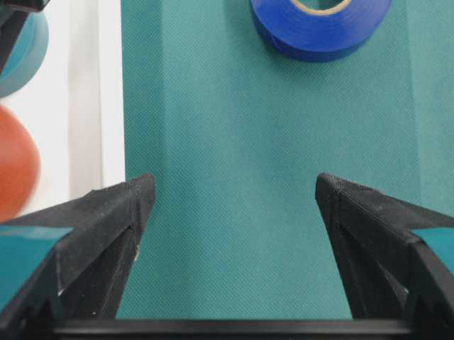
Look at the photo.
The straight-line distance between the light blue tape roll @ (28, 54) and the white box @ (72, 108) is 1.4 in.
